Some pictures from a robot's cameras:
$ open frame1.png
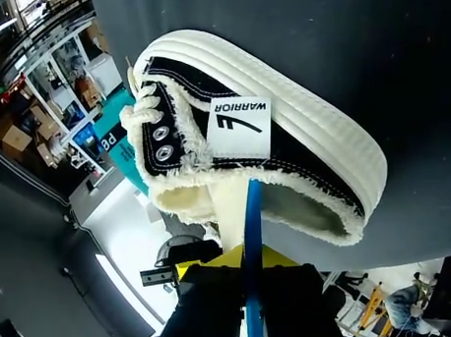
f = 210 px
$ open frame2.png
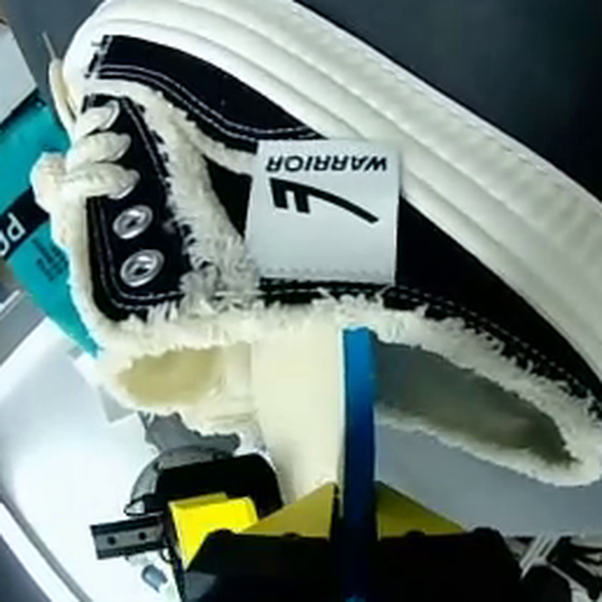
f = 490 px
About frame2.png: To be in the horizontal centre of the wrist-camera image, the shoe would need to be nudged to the left.
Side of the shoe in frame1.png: right.
